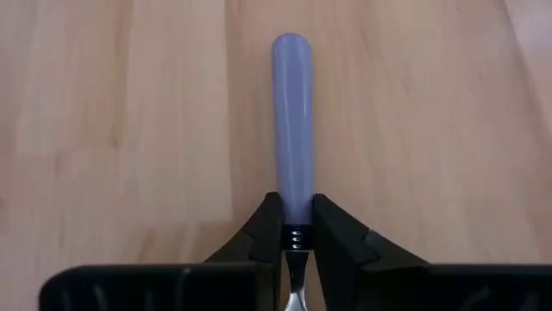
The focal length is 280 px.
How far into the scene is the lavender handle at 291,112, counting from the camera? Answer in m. 0.107 m
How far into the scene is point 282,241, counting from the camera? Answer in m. 0.096 m
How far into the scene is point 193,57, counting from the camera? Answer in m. 0.122 m
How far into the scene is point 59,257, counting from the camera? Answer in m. 0.102 m
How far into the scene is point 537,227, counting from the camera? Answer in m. 0.106 m
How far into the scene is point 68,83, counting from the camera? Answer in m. 0.119 m
